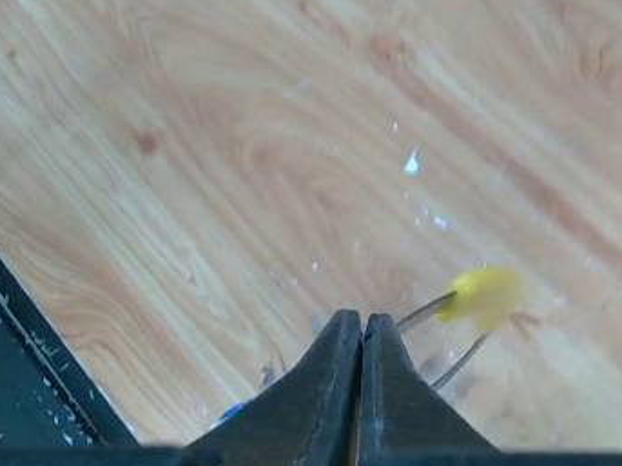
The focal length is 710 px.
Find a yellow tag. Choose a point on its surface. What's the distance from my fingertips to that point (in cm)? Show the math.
Where the fingertips would meet: pixel (362, 331), depth: about 14.9 cm
Yellow tag: pixel (485, 296), depth: about 40.4 cm
Forward = object depth - fingertip depth = 40.4 - 14.9 = 25.5 cm
Right of the fingertips: about 5.9 cm
Down from the fingertips: about 1.4 cm
Distance = sqrt(forward^2 + right^2 + down^2) = sqrt(25.5^2 + 5.9^2 + 1.4^2) = 26.2 cm
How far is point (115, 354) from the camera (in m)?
0.411
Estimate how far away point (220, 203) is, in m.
0.438
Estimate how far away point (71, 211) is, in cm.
44.5
